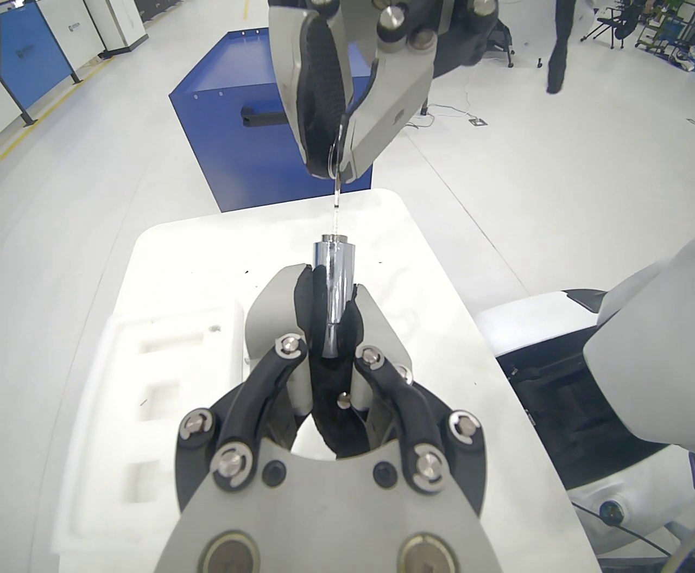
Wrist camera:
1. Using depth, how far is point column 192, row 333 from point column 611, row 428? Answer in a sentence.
As the crow flies, point column 192, row 333 to point column 611, row 428 is 0.881 metres.
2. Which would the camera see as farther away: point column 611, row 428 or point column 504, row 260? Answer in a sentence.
In this photo, of point column 611, row 428 and point column 504, row 260, the more distant one is point column 504, row 260.
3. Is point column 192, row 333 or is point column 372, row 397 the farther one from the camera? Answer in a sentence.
Looking at point column 192, row 333 and point column 372, row 397, the one further back is point column 192, row 333.
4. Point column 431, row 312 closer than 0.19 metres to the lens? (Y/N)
N.
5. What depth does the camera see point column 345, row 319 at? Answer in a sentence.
The camera is separated from point column 345, row 319 by 0.108 metres.
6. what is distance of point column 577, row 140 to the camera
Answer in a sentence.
The photo places point column 577, row 140 at a depth of 1.944 metres.
